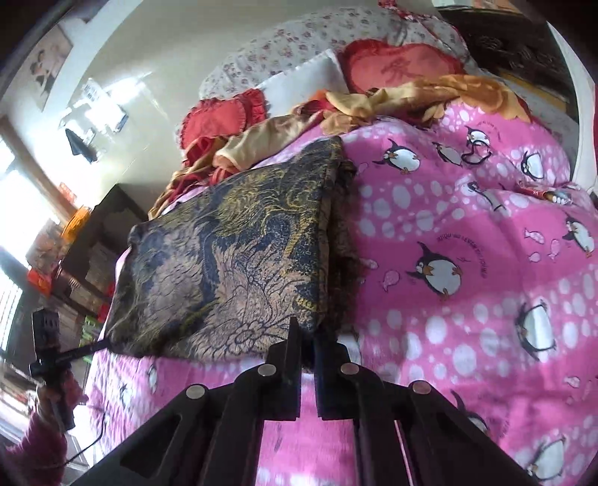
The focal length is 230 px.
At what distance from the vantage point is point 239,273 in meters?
0.202

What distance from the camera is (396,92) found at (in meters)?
0.324

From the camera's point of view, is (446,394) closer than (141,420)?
Yes

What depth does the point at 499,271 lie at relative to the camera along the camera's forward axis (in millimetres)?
140

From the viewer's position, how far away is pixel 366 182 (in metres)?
0.235

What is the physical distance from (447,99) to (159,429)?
1.724 ft

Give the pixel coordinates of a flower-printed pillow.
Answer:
(299, 41)

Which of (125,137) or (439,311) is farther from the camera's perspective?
(125,137)

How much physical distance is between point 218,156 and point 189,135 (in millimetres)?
597

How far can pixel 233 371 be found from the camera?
0.208m

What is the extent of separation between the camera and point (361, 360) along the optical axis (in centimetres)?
16.8

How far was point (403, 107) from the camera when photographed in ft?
1.072

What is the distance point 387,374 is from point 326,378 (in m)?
0.105

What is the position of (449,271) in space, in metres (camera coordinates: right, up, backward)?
(0.125, -0.005, -0.167)

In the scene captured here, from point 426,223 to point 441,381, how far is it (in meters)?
0.145

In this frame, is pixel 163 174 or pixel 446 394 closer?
pixel 446 394

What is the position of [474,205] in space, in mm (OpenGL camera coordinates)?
(161, 56, -165)

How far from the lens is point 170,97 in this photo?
88.1cm
